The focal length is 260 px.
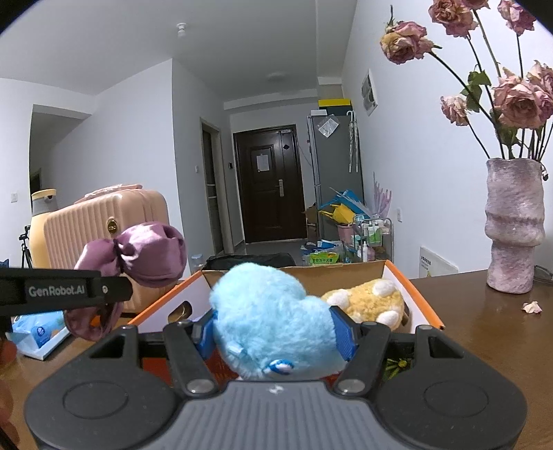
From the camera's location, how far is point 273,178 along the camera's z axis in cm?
461.6

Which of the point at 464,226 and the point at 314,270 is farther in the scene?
the point at 464,226

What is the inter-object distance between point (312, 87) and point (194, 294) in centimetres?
445.3

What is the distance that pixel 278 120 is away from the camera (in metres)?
4.301

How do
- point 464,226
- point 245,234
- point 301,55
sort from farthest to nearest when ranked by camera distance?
point 245,234 > point 301,55 > point 464,226

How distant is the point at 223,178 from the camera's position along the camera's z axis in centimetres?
396.5

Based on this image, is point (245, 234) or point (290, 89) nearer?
point (290, 89)

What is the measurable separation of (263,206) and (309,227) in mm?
962

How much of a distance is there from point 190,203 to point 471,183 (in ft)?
9.203

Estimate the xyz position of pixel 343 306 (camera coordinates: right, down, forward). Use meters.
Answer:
(0.065, 0.056, 0.243)

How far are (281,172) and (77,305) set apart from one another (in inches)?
185.39

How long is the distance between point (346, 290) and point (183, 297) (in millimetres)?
245

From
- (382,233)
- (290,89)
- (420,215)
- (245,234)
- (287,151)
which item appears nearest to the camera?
(420,215)

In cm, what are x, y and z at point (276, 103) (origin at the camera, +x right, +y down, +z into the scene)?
(-1.3, -264.3, 411.5)

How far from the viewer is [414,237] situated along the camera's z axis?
1.384 metres

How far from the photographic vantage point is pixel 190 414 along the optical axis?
0.045 m

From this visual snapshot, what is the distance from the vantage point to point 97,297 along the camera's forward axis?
112mm

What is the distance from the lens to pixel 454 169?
2.728ft

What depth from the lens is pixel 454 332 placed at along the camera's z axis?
0.273 m

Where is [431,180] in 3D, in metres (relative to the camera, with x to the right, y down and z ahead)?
(0.759, -0.340, 1.072)

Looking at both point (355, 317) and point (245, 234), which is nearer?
point (355, 317)

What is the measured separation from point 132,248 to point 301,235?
4.703 meters

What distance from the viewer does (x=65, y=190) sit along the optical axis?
2.727 m
